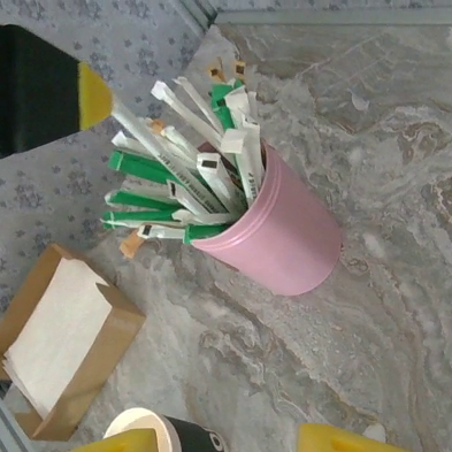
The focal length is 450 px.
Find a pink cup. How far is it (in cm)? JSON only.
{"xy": [285, 240], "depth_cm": 39.4}
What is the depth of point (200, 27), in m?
0.777
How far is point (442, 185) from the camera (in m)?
0.428
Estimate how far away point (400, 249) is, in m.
0.431
